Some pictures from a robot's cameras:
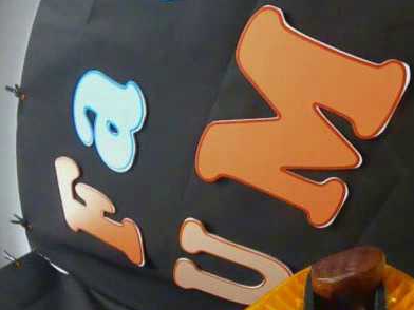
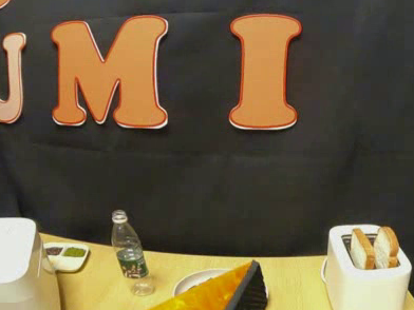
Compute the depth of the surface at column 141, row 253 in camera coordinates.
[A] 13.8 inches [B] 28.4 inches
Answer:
B
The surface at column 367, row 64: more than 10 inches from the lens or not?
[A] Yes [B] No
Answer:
A
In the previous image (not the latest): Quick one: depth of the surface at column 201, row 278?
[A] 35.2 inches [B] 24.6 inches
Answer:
A
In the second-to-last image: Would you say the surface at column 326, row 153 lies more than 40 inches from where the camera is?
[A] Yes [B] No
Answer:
B
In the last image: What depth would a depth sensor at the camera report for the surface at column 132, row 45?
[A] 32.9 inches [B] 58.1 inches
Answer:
A
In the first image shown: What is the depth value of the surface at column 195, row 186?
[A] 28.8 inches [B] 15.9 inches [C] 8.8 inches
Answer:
A
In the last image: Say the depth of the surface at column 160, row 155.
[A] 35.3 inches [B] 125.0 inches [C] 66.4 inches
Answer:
A
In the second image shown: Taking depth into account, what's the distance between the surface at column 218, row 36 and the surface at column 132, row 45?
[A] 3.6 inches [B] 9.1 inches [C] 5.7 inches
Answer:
B
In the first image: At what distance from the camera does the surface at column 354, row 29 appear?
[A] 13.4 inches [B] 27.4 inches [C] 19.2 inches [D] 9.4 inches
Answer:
C
